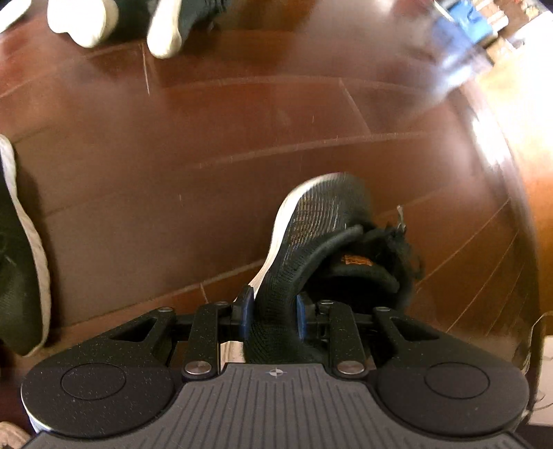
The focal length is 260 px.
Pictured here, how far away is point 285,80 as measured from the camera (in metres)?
0.32

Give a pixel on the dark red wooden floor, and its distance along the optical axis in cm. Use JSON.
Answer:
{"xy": [172, 155], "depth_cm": 24.6}

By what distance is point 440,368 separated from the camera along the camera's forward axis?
0.176 feet

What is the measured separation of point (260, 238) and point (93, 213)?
0.17m

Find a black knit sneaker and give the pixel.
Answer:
[321,235]

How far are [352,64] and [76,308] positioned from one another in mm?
540

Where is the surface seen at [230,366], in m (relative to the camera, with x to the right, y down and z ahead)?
(-0.013, 0.036, 0.064)

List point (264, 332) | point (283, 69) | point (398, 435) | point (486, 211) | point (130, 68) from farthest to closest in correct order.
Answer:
point (486, 211) → point (283, 69) → point (130, 68) → point (264, 332) → point (398, 435)

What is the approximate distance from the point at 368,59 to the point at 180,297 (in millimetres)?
530

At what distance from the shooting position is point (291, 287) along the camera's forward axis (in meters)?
0.12

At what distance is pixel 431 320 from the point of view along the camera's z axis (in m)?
0.34

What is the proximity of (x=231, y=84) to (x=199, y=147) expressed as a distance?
0.343 ft

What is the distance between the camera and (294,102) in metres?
0.32

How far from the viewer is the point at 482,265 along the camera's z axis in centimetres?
43.2

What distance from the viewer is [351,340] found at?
0.07 metres

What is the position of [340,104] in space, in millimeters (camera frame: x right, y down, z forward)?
(95, -195, 348)

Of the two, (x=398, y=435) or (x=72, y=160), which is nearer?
(x=398, y=435)

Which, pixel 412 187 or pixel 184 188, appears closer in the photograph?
pixel 184 188

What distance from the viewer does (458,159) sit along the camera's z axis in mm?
465

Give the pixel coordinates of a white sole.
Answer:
[39,259]
